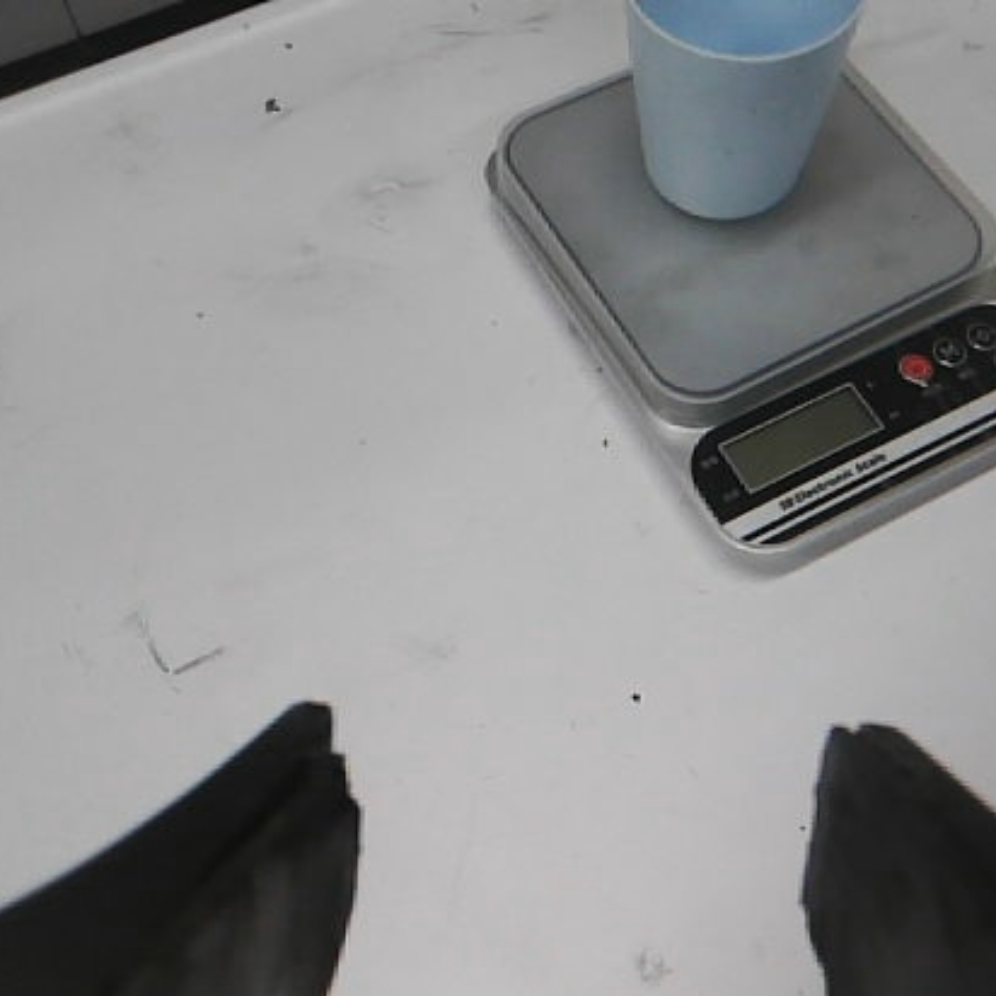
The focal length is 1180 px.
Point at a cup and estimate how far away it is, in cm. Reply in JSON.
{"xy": [733, 73], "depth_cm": 34.9}
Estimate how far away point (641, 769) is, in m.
0.371
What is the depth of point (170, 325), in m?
0.450
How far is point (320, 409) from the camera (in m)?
0.433
